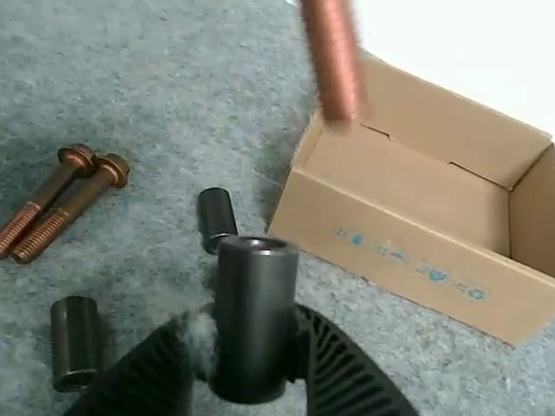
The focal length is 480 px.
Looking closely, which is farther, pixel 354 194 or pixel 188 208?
pixel 188 208

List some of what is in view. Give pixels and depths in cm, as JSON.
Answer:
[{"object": "grey carpet", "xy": [138, 94], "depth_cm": 32.7}, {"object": "black sleeve", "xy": [256, 313], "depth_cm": 10.8}]

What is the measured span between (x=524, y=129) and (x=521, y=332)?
149 millimetres

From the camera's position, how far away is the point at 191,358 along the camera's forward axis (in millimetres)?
107

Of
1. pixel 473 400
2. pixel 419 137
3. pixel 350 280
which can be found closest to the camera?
pixel 473 400

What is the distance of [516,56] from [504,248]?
0.183m

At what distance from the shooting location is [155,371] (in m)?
0.097

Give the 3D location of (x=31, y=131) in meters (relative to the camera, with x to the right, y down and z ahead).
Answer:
(-0.139, -0.043, 0.276)

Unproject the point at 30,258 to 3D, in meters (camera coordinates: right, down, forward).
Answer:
(-0.111, 0.023, 0.216)

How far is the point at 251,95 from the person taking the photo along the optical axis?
0.363 m

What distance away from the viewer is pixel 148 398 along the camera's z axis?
89mm

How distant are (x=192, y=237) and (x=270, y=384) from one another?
15.3cm

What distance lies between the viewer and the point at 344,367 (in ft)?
0.328

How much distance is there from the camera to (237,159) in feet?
1.013

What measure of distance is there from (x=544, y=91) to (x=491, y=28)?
0.069 meters

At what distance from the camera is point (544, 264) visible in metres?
0.269

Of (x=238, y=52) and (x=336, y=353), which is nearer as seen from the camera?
(x=336, y=353)

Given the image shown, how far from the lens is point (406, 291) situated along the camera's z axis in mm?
260
